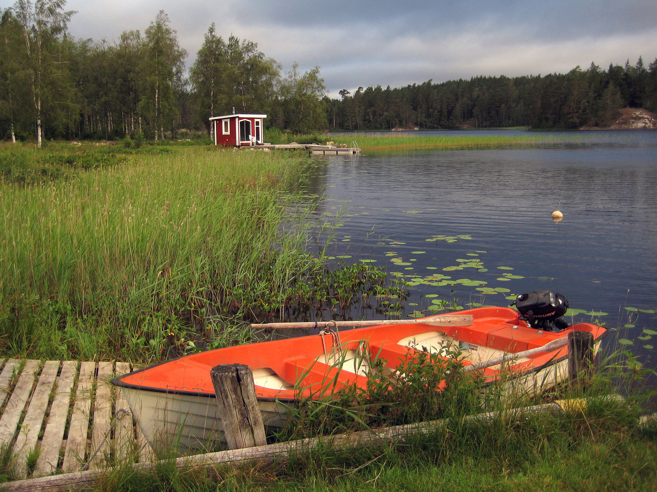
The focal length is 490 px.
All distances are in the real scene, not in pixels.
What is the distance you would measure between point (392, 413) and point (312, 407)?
18.9 inches

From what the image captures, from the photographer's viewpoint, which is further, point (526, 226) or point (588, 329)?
point (526, 226)

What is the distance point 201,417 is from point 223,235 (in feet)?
12.4

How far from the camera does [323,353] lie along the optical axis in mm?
3932

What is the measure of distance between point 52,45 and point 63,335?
33.1 metres

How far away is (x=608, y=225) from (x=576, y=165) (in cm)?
1640

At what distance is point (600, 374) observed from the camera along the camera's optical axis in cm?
318

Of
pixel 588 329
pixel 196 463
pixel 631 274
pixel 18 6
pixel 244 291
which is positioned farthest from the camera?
pixel 18 6

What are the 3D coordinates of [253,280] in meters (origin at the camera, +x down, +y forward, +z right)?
(0.45, 6.38, -0.99)

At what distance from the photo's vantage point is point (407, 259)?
8.45 m

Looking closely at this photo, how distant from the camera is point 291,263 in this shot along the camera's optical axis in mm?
6461

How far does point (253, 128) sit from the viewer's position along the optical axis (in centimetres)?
3347

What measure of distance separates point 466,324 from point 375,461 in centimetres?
194

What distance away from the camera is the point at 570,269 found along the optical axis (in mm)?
7918

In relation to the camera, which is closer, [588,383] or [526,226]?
[588,383]

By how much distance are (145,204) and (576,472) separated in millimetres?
5832

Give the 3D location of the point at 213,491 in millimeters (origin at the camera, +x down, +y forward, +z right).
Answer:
(1228, 2428, -576)

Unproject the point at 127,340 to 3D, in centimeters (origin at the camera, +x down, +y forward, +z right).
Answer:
(89, 457, -189)

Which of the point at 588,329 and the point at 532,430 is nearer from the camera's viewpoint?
the point at 532,430

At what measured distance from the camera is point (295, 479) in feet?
8.20

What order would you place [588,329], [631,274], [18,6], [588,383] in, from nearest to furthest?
[588,383], [588,329], [631,274], [18,6]

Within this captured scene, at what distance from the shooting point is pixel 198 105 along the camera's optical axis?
46812 mm

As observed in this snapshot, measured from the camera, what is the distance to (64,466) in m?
2.67
